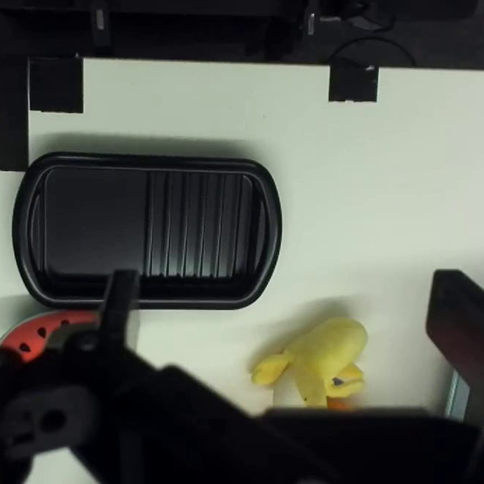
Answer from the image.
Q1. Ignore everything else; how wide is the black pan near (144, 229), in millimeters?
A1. 152 mm.

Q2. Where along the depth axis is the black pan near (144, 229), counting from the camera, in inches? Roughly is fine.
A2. 21 in.

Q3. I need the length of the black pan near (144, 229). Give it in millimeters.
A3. 264 mm.

